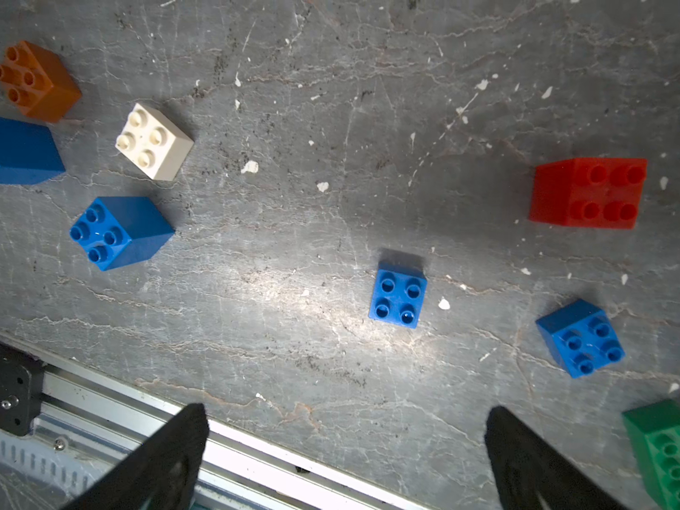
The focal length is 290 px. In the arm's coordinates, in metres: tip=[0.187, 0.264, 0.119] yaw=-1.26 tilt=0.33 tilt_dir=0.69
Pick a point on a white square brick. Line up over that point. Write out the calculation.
White square brick: at (154, 144)
Where the gripper would land: (370, 315)
Offset right in the picture ≈ -0.136 m
Offset up in the picture ≈ 0.099 m
Picture right, in the arm's axes = (cos(yaw), sin(yaw)) = (cos(-1.26), sin(-1.26)) = (0.306, -0.952)
Picture up, in the arm's axes = (-sin(yaw), cos(yaw)) = (0.952, 0.306)
Move = offset right * picture right + offset up * picture up = -0.136 * (0.306, -0.952) + 0.099 * (0.952, 0.306) = (0.053, 0.160) m
Goal = tip + move = (0.187, 0.264) + (0.053, 0.160) = (0.240, 0.424) m
Distance to move = sqrt(0.053^2 + 0.160^2) = 0.169 m
Lined up to begin with (within 0.02 m)? 0.169 >= 0.02, so no
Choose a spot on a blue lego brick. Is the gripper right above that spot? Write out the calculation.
Blue lego brick: at (123, 229)
Where the gripper would land: (370, 315)
Offset right in the picture ≈ -0.151 m
Offset up in the picture ≈ 0.051 m
Picture right, in the arm's axes = (cos(yaw), sin(yaw)) = (cos(-1.26), sin(-1.26)) = (0.306, -0.952)
Picture up, in the arm's axes = (-sin(yaw), cos(yaw)) = (0.952, 0.306)
Move = offset right * picture right + offset up * picture up = -0.151 * (0.306, -0.952) + 0.051 * (0.952, 0.306) = (0.002, 0.159) m
Goal = tip + move = (0.187, 0.264) + (0.002, 0.159) = (0.189, 0.423) m
Distance to move = sqrt(0.002^2 + 0.159^2) = 0.159 m
Lined up (within 0.02 m)? 0.159 >= 0.02, so no
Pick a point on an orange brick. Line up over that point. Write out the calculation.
Orange brick: at (32, 75)
Where the gripper would land: (370, 315)
Offset right in the picture ≈ -0.218 m
Offset up in the picture ≈ 0.139 m
Picture right, in the arm's axes = (cos(yaw), sin(yaw)) = (cos(-1.26), sin(-1.26)) = (0.306, -0.952)
Picture up, in the arm's axes = (-sin(yaw), cos(yaw)) = (0.952, 0.306)
Move = offset right * picture right + offset up * picture up = -0.218 * (0.306, -0.952) + 0.139 * (0.952, 0.306) = (0.066, 0.250) m
Goal = tip + move = (0.187, 0.264) + (0.066, 0.250) = (0.253, 0.514) m
Distance to move = sqrt(0.066^2 + 0.250^2) = 0.259 m
Lined up to begin with (within 0.02 m)? 0.259 >= 0.02, so no
